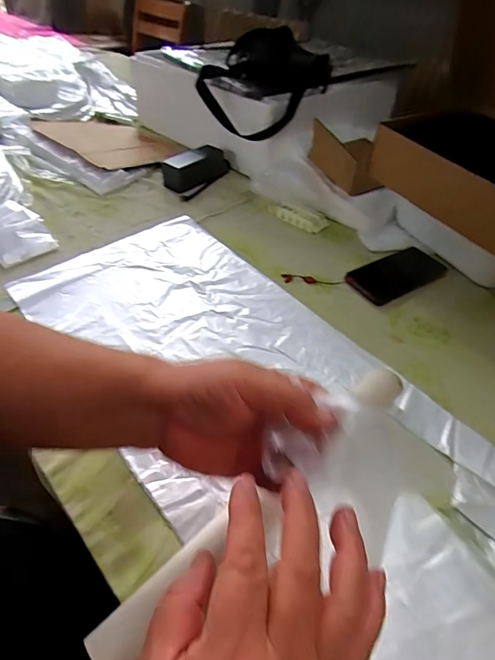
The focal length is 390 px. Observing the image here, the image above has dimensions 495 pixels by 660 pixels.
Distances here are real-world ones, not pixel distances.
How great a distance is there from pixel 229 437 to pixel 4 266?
52.2 cm

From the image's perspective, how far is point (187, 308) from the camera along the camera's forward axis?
1.785 feet

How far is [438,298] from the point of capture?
0.581 m

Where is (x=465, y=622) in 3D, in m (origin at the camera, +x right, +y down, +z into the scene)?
(0.168, 0.226, 0.300)

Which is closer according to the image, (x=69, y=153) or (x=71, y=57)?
(x=69, y=153)

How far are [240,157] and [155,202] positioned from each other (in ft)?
0.659

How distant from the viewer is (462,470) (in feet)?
1.285

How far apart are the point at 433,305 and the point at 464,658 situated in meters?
0.413

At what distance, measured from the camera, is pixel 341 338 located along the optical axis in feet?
1.688

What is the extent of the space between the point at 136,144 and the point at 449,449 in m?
0.883

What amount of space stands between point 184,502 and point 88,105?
108.2cm

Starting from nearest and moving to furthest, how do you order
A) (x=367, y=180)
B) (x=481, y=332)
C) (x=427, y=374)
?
(x=427, y=374) < (x=481, y=332) < (x=367, y=180)

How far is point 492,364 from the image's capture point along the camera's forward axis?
19.28 inches

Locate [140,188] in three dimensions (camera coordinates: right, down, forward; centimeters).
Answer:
(-21.9, -28.8, 79.1)

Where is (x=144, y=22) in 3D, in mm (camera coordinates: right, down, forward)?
(-497, -1490, 1885)

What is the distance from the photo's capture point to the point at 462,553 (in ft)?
1.091

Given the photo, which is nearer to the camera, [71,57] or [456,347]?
[456,347]

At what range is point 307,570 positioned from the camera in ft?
0.630

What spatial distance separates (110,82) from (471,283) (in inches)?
46.43

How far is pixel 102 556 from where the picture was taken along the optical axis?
12.95 inches

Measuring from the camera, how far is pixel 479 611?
304 millimetres

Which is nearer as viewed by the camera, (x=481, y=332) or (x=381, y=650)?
(x=381, y=650)

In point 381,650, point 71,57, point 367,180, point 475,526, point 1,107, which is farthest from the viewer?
point 71,57
